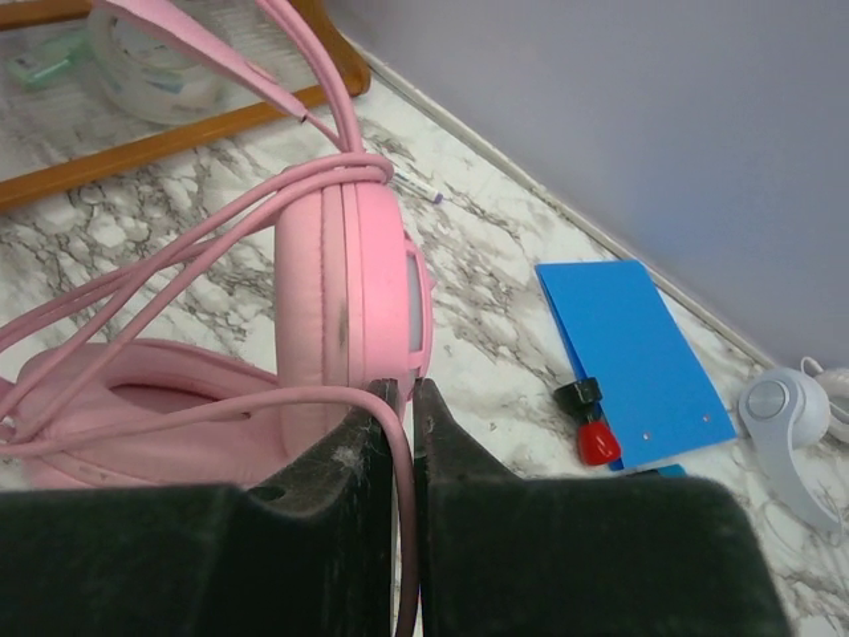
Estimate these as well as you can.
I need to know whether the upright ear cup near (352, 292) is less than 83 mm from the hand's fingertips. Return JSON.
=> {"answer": true}
